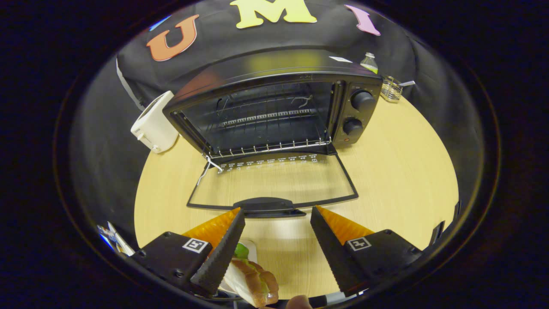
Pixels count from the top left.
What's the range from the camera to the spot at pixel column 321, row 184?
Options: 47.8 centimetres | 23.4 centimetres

23.4 centimetres

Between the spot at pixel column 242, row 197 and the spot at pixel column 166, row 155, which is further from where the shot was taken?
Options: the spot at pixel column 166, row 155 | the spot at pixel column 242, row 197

the spot at pixel column 166, row 155

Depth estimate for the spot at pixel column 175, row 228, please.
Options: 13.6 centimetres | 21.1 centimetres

21.1 centimetres

